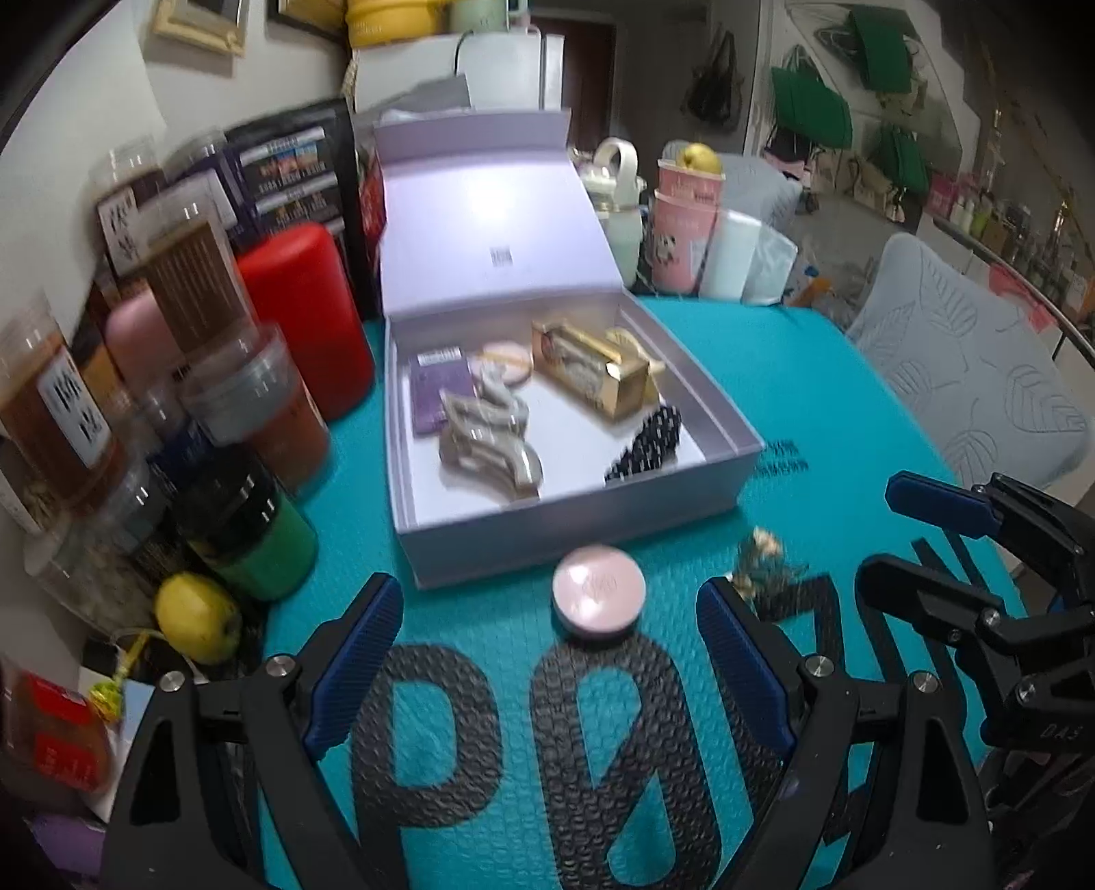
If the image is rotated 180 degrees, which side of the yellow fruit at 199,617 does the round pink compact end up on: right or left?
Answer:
left
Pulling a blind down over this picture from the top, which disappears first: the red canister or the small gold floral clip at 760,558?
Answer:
the red canister
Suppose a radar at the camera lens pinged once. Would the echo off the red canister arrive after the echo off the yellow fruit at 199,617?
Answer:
yes
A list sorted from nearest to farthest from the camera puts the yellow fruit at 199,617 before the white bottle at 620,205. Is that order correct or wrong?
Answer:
correct
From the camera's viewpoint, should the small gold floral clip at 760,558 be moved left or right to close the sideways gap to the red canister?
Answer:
left
